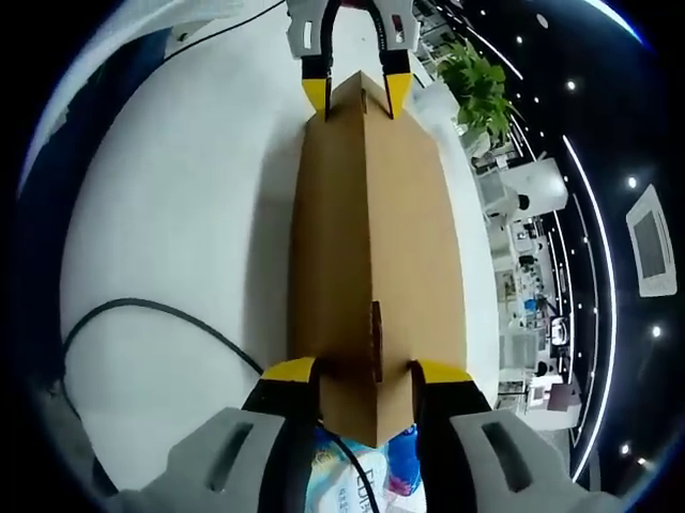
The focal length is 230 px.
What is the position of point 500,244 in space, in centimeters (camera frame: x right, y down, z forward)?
(207.0, -23.2, 280.0)

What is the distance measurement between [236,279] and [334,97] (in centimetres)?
19.5

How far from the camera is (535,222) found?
173.99 inches

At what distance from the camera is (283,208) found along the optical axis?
0.614ft

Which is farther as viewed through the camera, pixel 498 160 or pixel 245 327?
pixel 498 160

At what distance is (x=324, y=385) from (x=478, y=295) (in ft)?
2.094

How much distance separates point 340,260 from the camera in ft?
0.415

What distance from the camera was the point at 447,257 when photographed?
18.4 cm

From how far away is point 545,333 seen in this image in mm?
2247

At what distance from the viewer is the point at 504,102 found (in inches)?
18.75

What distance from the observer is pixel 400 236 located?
13.5cm

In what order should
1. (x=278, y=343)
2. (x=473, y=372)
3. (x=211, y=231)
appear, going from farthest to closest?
(x=473, y=372) → (x=278, y=343) → (x=211, y=231)

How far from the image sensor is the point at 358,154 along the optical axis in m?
0.136

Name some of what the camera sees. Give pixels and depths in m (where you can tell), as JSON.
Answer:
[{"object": "black cable", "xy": [162, 308]}, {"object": "blue-and-white packet", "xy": [345, 495]}, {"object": "white table", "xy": [161, 214]}, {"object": "green plant", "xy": [476, 70]}, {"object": "box", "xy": [369, 214], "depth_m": 0.119}]

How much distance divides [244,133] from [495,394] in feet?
3.853

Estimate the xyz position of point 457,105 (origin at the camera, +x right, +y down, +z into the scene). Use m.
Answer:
(0.319, -0.496, 0.542)

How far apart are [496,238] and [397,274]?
130.48 inches

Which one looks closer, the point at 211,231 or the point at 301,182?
the point at 211,231
